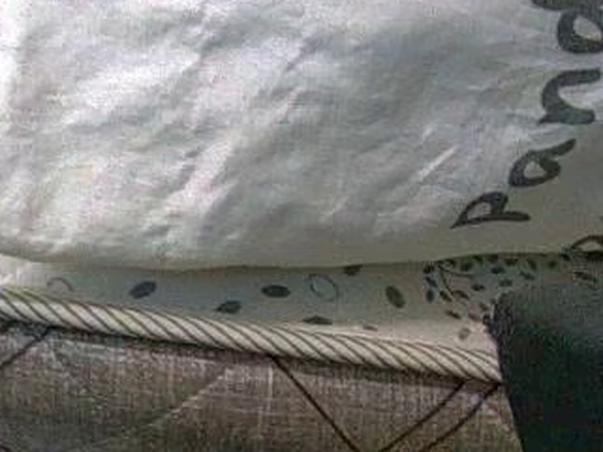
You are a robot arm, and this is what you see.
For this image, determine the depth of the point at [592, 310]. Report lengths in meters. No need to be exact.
0.09
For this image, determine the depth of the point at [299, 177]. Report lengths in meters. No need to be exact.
0.22
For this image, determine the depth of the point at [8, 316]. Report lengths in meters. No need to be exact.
0.22
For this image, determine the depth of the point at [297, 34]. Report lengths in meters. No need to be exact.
0.21
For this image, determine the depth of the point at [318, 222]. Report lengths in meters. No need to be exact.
0.23
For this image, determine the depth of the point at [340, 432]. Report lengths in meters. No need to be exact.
0.26
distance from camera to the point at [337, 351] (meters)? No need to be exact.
0.25
